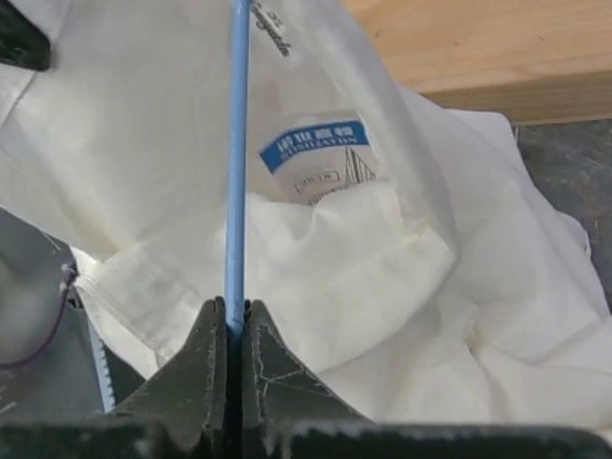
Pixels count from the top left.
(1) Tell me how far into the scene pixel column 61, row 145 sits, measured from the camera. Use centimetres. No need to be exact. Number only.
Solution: 19
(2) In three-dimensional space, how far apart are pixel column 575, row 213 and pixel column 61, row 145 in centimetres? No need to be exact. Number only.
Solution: 37
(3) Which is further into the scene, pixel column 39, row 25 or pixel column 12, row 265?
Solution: pixel column 12, row 265
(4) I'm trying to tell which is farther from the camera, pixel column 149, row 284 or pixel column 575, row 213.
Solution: pixel column 575, row 213
